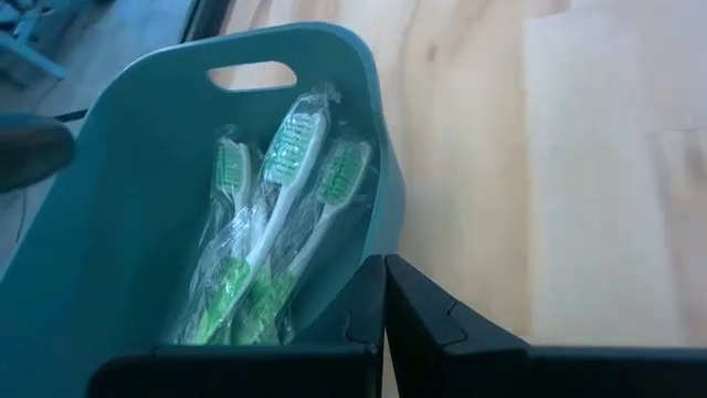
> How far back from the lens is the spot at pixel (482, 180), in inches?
That's 6.2 inches.
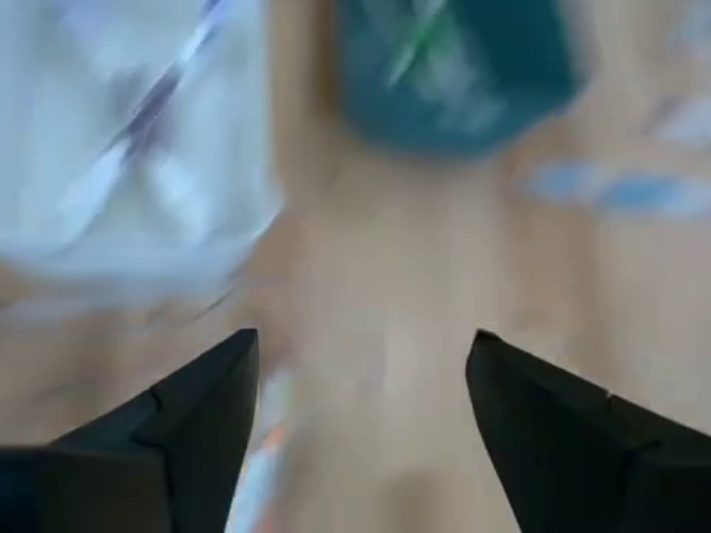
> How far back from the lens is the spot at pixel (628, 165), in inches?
That's 15.4 inches.
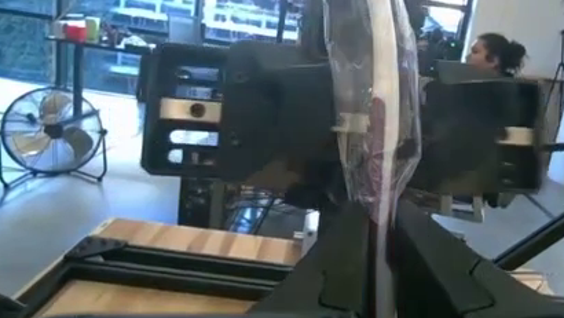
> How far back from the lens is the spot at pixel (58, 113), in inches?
That's 132.8 inches.
